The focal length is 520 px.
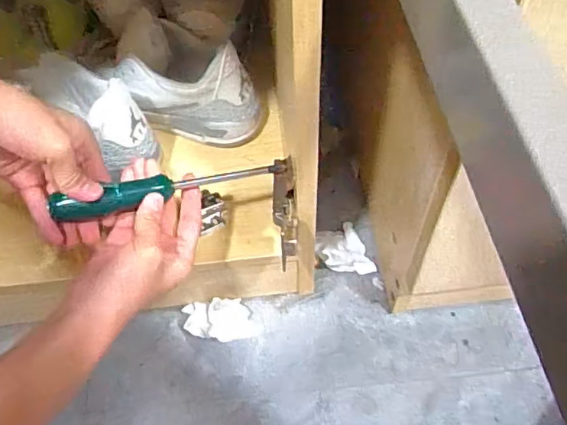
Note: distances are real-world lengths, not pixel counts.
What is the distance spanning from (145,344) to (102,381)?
56mm

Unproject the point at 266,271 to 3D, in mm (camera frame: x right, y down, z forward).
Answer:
(-18, 62, 546)

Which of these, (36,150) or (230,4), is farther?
(230,4)

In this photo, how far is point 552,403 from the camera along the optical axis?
0.523 meters

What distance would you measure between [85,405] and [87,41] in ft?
1.394

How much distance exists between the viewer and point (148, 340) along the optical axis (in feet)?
1.885

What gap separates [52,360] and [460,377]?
39.6cm

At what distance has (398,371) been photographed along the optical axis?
55.0 centimetres

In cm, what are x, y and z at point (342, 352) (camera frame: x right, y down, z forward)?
(6.4, 15.0, 56.5)

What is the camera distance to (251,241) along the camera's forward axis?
1.723 ft

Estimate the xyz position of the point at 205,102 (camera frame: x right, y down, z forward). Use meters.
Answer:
(-0.080, -0.112, 0.538)

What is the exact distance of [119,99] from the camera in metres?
0.499

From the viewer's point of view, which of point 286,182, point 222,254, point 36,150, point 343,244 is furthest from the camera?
point 343,244

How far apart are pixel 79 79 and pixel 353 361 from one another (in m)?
0.409

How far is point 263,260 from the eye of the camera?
20.55 inches

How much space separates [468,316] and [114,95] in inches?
17.24

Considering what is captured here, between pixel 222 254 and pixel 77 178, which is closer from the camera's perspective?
pixel 77 178

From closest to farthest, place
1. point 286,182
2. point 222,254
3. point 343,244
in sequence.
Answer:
1. point 286,182
2. point 222,254
3. point 343,244

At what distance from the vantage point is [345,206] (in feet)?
2.267

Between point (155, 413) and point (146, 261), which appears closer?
point (146, 261)

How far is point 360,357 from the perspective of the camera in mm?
561

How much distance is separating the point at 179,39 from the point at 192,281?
26.5 centimetres

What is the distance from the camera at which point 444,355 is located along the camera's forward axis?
1.837ft
